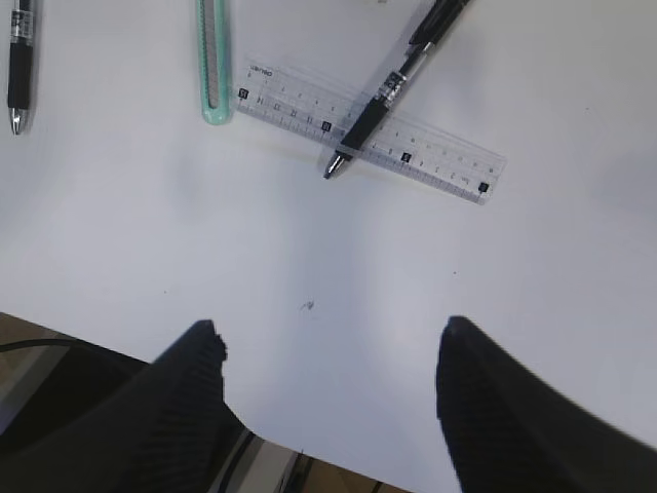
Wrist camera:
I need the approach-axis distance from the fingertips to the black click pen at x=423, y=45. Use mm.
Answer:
198 millimetres.
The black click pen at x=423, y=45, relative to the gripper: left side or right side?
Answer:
Right.
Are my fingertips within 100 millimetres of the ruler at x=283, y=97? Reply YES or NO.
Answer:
NO.
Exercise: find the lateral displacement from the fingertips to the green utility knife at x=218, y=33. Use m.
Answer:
0.058 metres to the left.
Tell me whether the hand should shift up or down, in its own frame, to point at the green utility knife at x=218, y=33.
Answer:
Up.
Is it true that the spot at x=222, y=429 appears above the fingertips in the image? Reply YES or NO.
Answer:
NO.
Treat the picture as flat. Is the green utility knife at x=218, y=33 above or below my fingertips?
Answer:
Above.
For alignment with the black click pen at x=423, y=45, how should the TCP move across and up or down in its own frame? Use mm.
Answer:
59 millimetres to the right, 49 millimetres up.
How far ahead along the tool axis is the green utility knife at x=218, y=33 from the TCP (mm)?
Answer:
215 millimetres.
